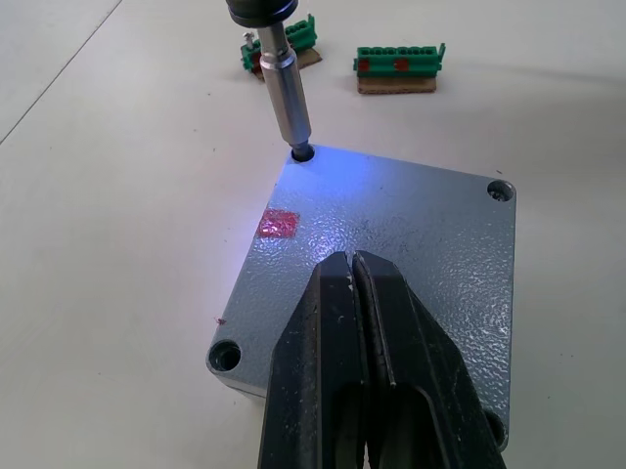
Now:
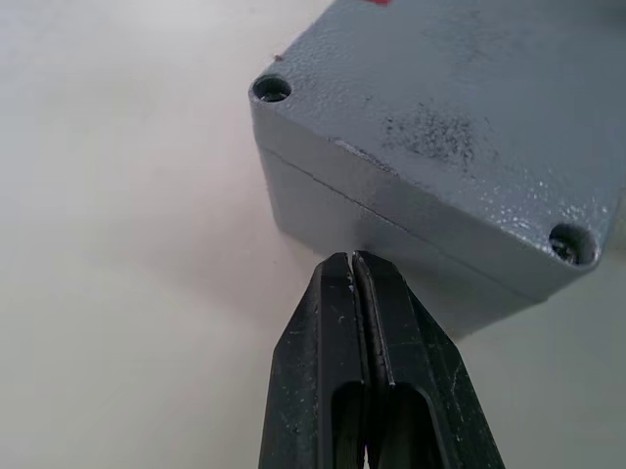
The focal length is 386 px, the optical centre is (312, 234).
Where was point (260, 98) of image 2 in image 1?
moved
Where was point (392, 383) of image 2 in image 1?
on the gripper
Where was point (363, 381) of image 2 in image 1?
on the gripper
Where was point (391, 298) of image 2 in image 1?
on the gripper
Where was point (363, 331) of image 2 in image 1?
on the gripper
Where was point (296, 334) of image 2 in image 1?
on the gripper
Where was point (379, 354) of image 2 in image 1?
on the gripper
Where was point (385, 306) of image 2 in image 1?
on the gripper
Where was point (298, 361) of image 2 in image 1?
on the gripper
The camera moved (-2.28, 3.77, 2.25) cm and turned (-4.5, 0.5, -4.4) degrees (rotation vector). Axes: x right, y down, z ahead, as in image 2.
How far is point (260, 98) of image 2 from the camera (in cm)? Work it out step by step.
Same point in image 1: it moved, so can't triangulate
Estimated depth ≈ 7.2 cm
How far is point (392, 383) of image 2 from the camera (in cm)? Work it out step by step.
Same point in image 1: it moves with the camera, so can't triangulate
Estimated depth ≈ 5.5 cm
